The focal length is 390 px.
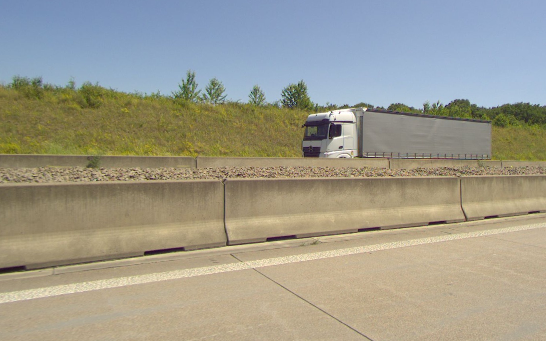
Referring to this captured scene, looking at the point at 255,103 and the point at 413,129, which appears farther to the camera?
the point at 255,103

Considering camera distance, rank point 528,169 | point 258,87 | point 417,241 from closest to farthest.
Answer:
point 417,241 → point 528,169 → point 258,87

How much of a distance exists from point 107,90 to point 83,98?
2.96 meters

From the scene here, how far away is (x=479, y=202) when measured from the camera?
9733 millimetres

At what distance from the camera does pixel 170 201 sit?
6.07m

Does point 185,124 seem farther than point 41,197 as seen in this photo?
Yes

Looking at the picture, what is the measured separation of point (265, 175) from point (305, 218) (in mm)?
1464

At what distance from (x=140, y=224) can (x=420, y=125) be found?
24021 millimetres

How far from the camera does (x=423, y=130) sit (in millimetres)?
26424

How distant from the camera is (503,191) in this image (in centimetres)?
1026

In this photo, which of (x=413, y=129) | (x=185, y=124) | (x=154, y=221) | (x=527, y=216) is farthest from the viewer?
(x=185, y=124)

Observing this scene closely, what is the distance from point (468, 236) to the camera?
286 inches

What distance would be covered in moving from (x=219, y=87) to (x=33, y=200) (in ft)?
117

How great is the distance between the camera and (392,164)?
11.9 m

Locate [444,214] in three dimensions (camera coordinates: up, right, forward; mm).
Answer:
(-976, 3949, 8942)

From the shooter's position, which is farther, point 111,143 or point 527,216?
point 111,143

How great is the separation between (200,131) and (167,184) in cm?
2711

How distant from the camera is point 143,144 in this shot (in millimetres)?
28578

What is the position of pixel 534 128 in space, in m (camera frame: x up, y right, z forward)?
(7.07, 46.26, 67.72)

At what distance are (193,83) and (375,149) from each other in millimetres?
21390

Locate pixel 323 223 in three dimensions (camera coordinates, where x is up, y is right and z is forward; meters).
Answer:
(-0.95, 0.95, 7.31)

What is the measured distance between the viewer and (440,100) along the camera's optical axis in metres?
56.2

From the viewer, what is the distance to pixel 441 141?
27.4m
